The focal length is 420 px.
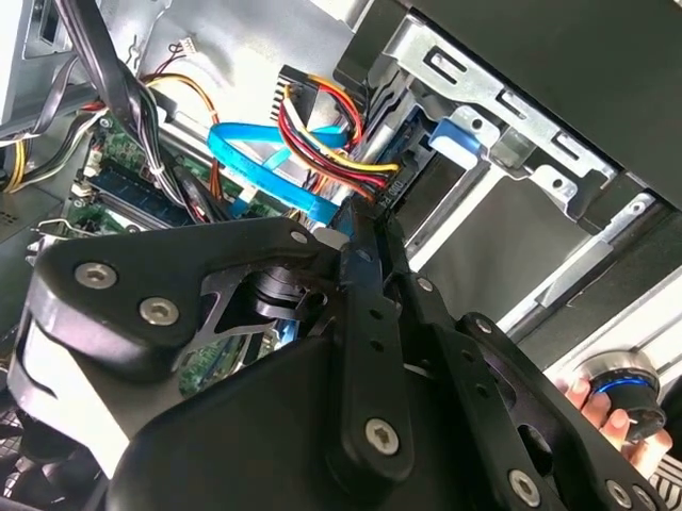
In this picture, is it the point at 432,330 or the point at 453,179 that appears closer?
the point at 432,330

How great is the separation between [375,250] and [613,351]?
0.36 metres

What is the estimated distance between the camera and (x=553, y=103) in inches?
4.58

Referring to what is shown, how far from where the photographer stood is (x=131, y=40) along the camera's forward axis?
0.726ft

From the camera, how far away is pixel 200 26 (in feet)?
0.88

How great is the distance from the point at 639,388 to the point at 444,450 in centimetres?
38.3

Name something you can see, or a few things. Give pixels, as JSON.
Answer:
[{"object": "wire connector", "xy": [389, 191]}]

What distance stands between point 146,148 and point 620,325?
39.6cm

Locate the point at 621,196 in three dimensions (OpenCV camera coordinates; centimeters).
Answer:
(9.0, -1.8, 13.3)

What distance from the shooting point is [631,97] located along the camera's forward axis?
0.375ft

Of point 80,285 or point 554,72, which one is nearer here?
point 80,285

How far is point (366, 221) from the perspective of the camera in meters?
0.14

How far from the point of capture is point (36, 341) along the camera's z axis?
0.224 feet

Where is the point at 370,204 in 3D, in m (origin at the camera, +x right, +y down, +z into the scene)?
(0.011, -0.018, 0.155)

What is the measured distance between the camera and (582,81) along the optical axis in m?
0.11

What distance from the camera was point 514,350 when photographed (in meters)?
0.11

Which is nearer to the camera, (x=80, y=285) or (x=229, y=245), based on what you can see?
(x=80, y=285)
